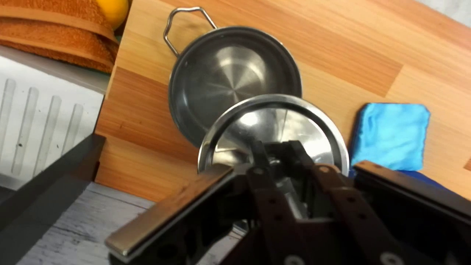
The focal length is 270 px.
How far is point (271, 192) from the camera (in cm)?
10.2
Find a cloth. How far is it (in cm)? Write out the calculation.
Pixel: (388, 144)
Opposite edges: (355, 130), (424, 139)
Apparent span = √((424 − 355)² + (139 − 130)²) = 70 px
True span ≈ 6.6 cm
Distance = focal length × true span / apparent span = 270 × 6.6 / 70 = 25.5 cm
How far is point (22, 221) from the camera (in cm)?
14.9
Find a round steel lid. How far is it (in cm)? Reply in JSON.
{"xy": [272, 118], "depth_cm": 17.9}
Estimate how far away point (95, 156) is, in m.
0.24
